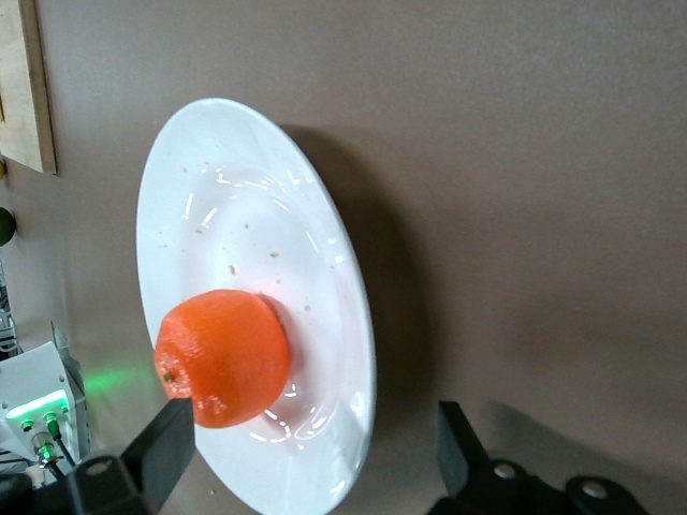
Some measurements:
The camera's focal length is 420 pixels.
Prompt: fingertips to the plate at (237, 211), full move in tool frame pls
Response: 54 mm left, 78 mm up, 97 mm forward.

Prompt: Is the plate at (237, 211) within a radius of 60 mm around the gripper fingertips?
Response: No.

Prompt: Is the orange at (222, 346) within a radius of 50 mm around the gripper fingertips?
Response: No.

